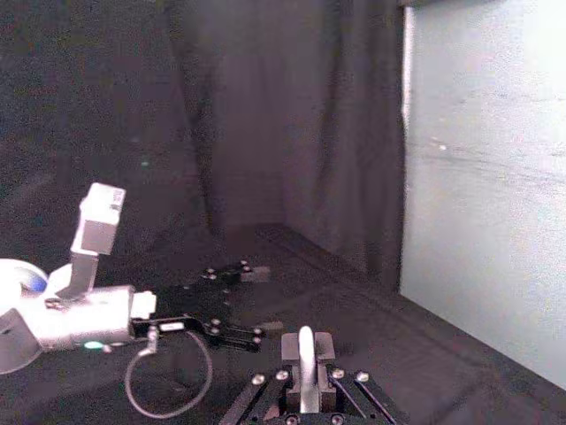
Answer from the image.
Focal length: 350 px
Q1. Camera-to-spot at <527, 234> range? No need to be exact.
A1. 656 mm

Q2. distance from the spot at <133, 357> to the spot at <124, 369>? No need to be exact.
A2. 23 mm

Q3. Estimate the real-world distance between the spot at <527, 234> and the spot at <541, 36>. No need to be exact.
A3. 344 mm

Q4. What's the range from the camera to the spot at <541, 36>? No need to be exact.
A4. 568 mm

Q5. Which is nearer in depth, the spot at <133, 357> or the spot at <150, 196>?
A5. The spot at <133, 357>

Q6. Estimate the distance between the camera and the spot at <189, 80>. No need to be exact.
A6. 720 mm

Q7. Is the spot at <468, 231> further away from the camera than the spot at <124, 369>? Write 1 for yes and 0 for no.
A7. 1

